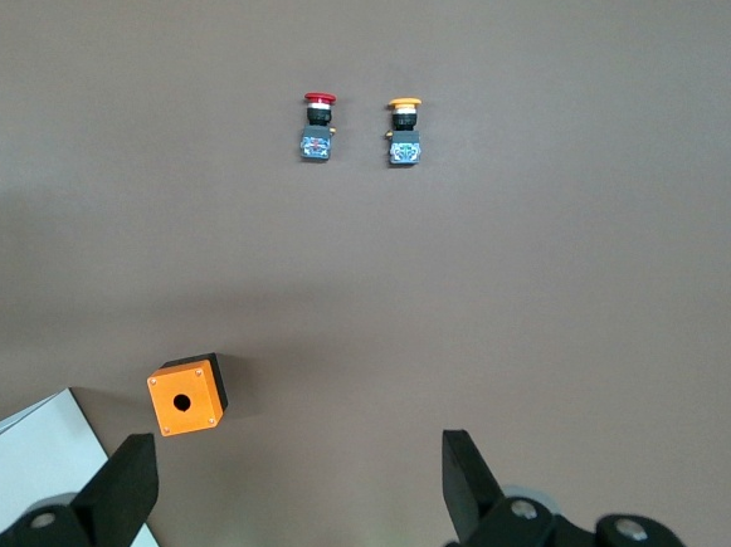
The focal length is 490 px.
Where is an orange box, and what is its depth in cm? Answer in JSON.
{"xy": [186, 390], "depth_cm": 59.4}
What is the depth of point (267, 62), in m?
0.601
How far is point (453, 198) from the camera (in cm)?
61.8
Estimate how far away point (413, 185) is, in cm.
61.7
